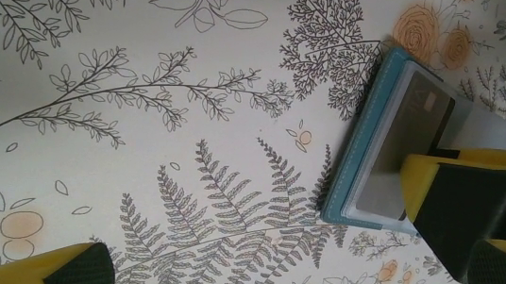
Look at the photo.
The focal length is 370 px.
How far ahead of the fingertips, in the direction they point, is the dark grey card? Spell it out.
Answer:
thirteen centimetres
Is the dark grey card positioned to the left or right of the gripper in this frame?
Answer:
right
